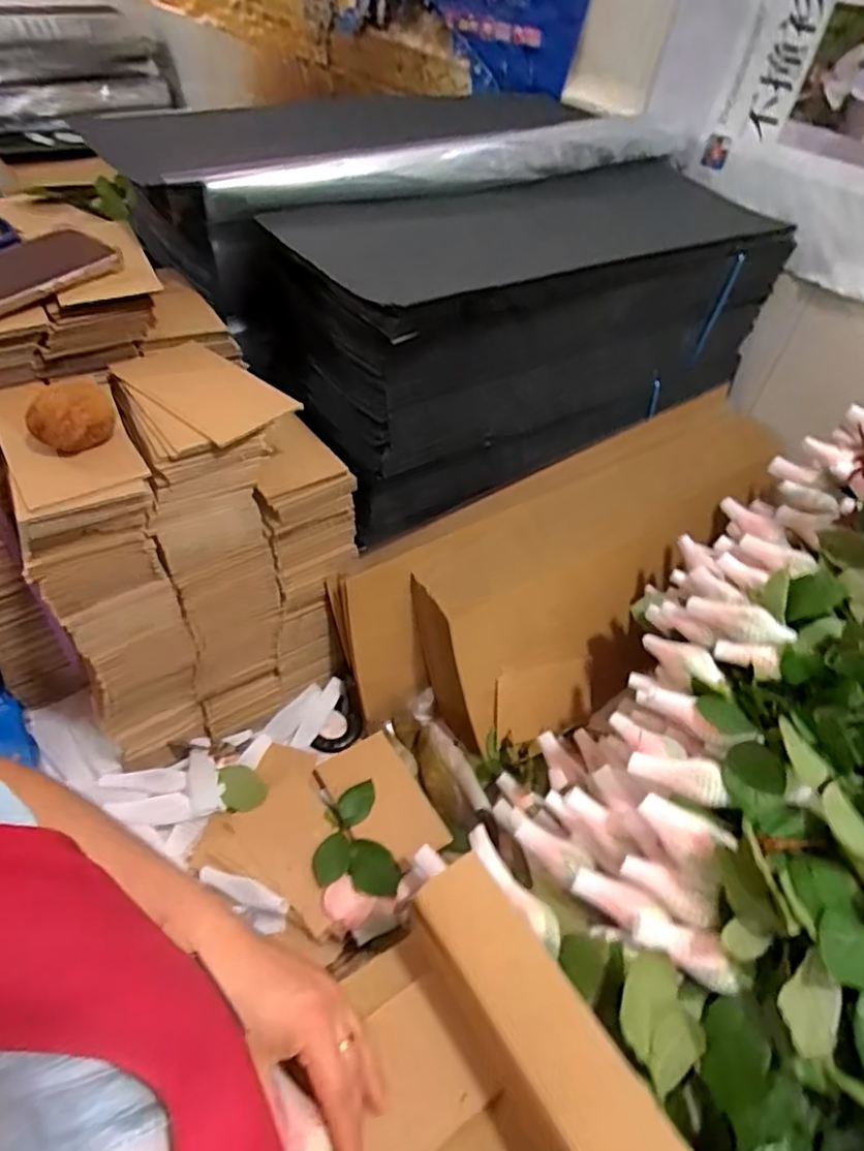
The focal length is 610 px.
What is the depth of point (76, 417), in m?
0.415
